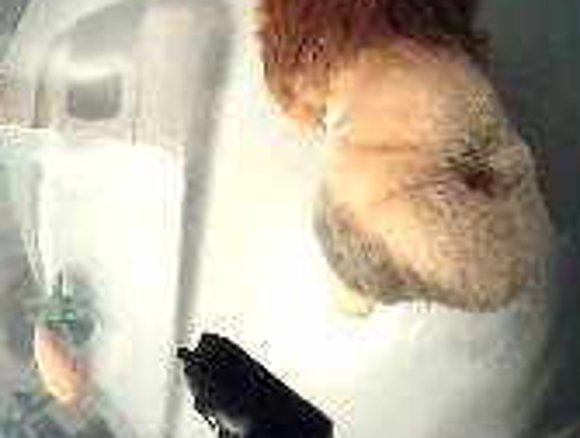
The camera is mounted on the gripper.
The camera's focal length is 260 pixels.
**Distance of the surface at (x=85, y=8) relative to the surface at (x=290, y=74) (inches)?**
11.8 in

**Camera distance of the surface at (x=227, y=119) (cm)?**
14.5 cm

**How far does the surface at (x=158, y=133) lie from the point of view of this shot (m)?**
0.165 m

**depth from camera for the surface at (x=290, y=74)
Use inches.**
3.1 in

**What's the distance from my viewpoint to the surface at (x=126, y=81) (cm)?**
16.8 cm

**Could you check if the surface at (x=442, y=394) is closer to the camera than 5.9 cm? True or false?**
false

